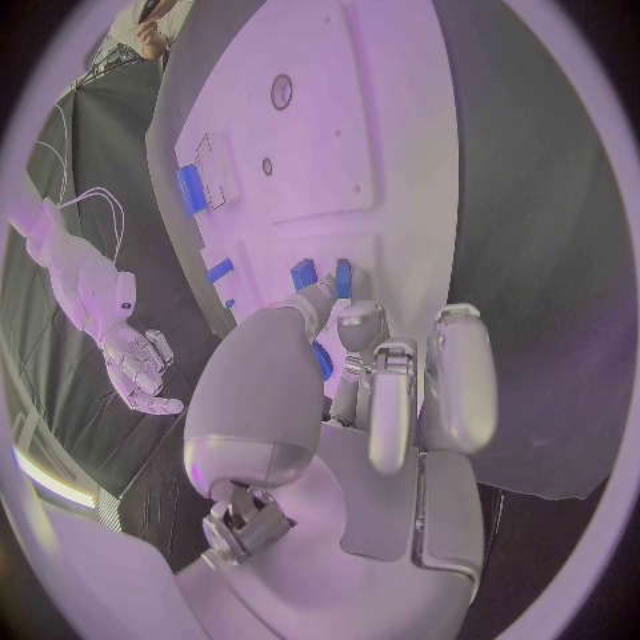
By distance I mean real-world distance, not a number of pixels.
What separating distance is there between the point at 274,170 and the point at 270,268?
9.6 cm

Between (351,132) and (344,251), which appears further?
(344,251)

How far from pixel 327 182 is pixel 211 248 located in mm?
250

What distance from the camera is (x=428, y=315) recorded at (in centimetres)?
12.1

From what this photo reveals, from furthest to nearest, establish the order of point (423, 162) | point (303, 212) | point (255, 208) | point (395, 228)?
point (255, 208), point (303, 212), point (395, 228), point (423, 162)

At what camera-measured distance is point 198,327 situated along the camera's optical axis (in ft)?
3.53

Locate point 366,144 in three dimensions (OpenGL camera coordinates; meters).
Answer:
(0.025, 0.083, -0.084)

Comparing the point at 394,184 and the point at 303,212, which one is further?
the point at 303,212

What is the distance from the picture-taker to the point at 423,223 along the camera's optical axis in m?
0.09

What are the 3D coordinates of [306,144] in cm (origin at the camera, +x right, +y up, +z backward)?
(-1.2, 9.9, -10.2)

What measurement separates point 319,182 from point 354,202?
2.8 cm

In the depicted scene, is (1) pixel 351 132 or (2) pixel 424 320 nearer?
(1) pixel 351 132

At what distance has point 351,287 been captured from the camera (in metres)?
0.14

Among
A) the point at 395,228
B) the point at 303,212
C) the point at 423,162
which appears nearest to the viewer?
the point at 423,162

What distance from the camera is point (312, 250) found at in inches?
5.86

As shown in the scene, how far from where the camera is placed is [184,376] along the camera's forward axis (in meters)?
1.05

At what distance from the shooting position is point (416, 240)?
0.10 m

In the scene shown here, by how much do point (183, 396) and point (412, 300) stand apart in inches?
56.79

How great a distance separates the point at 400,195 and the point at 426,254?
0.112 feet

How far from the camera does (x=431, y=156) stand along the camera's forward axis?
0.238 feet

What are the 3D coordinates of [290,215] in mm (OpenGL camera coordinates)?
(-28, 73, -142)

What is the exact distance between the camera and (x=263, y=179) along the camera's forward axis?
0.452 feet

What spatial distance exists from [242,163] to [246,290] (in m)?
0.14
